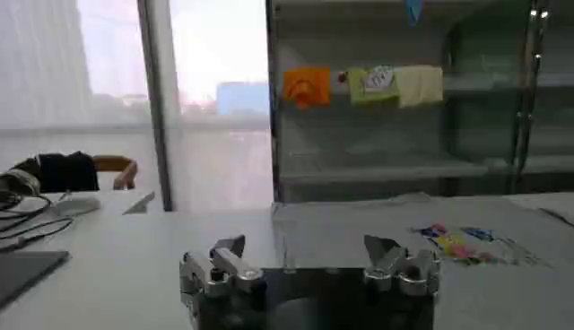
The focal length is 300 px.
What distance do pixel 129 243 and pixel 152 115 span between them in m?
1.413

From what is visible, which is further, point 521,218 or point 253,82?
point 253,82

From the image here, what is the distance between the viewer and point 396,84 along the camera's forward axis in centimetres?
117.4

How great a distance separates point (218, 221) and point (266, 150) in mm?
1197

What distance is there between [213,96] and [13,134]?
126.7 centimetres

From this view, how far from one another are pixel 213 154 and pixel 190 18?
786mm

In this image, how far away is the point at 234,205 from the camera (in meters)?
1.883

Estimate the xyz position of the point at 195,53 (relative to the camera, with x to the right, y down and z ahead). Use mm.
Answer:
(-536, -666, 1702)

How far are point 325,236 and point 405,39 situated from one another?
1378mm

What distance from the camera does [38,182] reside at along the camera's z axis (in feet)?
4.731

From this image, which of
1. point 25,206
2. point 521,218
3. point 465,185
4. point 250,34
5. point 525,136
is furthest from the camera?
point 250,34

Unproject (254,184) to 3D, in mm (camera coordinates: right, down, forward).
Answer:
(-210, 97, 1853)

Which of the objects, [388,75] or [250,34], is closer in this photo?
[388,75]

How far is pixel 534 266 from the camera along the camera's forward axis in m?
0.425

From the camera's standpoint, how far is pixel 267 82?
1.707 m

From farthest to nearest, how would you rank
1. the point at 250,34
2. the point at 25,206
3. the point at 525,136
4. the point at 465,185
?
the point at 250,34 > the point at 465,185 > the point at 525,136 > the point at 25,206

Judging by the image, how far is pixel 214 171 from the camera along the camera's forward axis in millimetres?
1844

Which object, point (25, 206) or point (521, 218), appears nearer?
point (521, 218)

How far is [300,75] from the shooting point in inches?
45.49

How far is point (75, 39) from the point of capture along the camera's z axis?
5.563 ft

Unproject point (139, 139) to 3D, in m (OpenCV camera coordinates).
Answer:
(-0.919, -0.181, 1.824)

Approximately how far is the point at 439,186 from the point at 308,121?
80.1 centimetres

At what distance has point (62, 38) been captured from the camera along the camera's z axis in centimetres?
169.2
